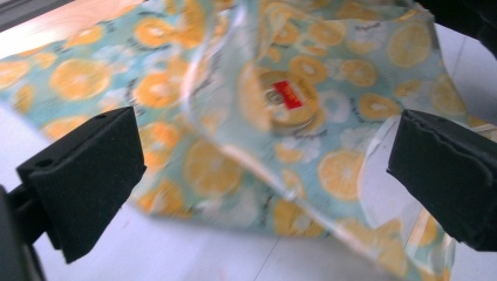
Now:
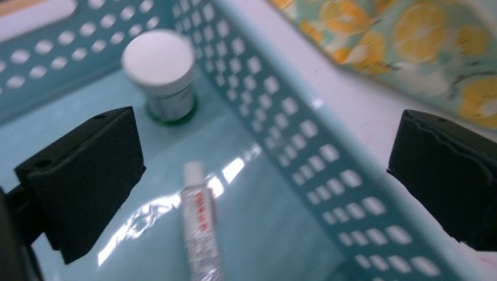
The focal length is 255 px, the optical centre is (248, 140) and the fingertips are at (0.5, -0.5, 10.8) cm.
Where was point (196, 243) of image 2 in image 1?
out of view
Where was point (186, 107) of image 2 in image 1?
out of view
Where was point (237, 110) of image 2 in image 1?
out of view
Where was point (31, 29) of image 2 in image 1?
out of view
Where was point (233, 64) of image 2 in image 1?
out of view
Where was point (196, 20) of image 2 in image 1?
out of view
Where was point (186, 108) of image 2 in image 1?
out of view
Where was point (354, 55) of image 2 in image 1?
[156, 203]
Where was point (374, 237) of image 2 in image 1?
out of view
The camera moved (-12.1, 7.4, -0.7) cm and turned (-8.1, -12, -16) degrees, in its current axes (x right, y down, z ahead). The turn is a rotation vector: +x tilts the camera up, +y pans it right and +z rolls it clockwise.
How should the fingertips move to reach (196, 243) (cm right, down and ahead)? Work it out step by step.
Same point in image 1: out of view, so can't triangulate
Depth by eye ≈ 14.2 cm
Right of the camera = (x - centre x) * depth / focal length = (196 - 248) * 14.2 / 255 = -2.9 cm
Down from the camera = (y - centre y) * depth / focal length = (243 - 140) * 14.2 / 255 = 5.7 cm
From the fingertips = (right, down, depth) - fingertips = (-2.9, 5.7, 14.2) - (0.5, -0.5, 10.8) = (-3.4, 6.2, 3.4) cm
Between the fingers? no
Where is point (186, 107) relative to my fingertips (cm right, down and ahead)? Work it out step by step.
Same point in image 1: out of view, so can't triangulate
Depth by eye ≈ 18.0 cm
Right of the camera = (x - centre x) * depth / focal length = (186 - 248) * 18.0 / 255 = -4.4 cm
Down from the camera = (y - centre y) * depth / focal length = (107 - 140) * 18.0 / 255 = -2.3 cm
From the fingertips = (right, down, depth) - fingertips = (-4.4, -2.3, 18.0) - (0.5, -0.5, 10.8) = (-4.9, -1.8, 7.2) cm
Between the fingers? no
